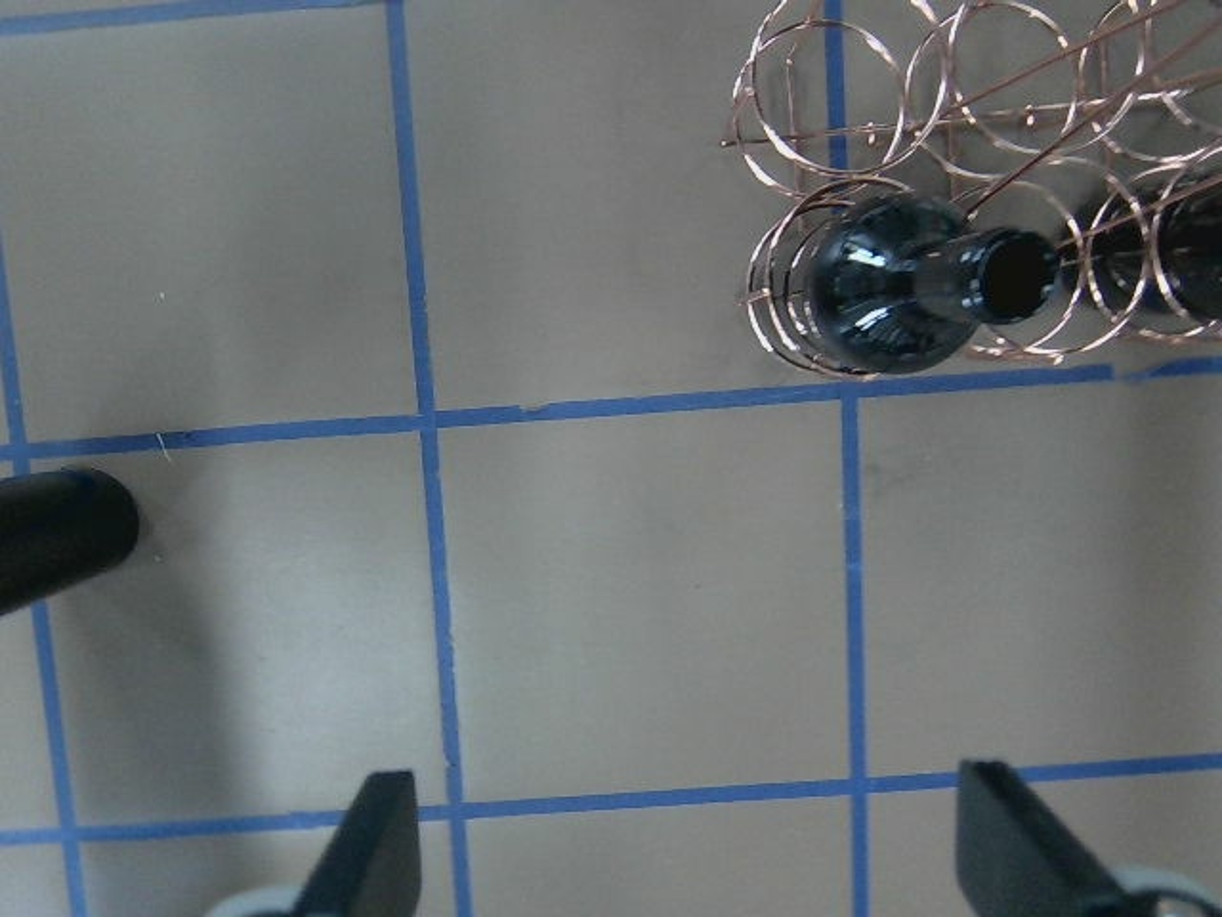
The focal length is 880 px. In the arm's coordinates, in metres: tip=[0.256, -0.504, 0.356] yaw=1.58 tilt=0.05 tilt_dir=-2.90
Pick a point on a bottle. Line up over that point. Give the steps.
Bottle: pixel (902, 285)
Going straight down, the gripper lands at: (645, 529)
Error right in the image ≈ 0.090 m
Error up in the image ≈ 0.111 m
Image right, in the arm's axes = (cos(yaw), sin(yaw)) = (cos(1.58), sin(1.58)) = (-0.009, 1.000)
Image up, in the arm's axes = (-sin(yaw), cos(yaw)) = (-1.000, -0.009)
Move = error right × image right + error up × image up = 0.090 × (-0.009, 1.000) + 0.111 × (-1.000, -0.009) = (-0.112, 0.089) m
Target = tip + move = (0.256, -0.504) + (-0.112, 0.089) = (0.144, -0.415) m
Distance to move = √((-0.112)² + 0.089²) = 0.143 m
Already lined up (within 0.02 m)? 0.143 ≥ 0.02, so no
